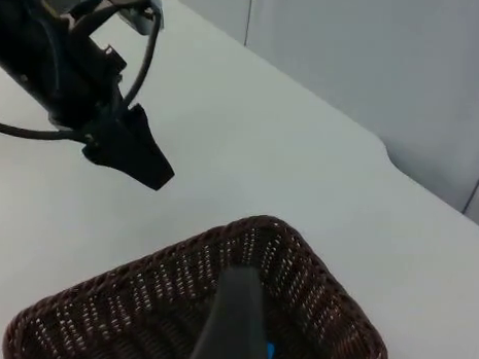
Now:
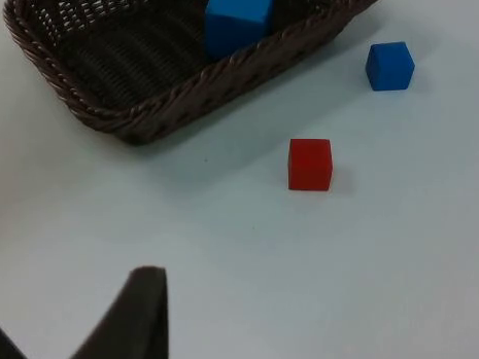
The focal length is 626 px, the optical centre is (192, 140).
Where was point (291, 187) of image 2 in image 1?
out of view
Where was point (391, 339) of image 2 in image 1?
out of view
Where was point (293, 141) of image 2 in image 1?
out of view
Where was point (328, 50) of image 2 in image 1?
out of view
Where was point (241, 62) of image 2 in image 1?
out of view
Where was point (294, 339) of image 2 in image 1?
out of view
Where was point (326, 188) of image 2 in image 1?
out of view
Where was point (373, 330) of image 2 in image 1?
out of view
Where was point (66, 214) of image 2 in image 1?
out of view
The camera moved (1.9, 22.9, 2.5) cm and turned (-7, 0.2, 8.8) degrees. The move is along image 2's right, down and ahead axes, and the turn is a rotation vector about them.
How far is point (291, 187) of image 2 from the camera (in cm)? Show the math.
In image 1: out of view, so can't triangulate
Depth ≈ 47.3 cm
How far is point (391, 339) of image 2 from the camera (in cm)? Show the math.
In image 1: out of view, so can't triangulate
Depth ≈ 39.5 cm
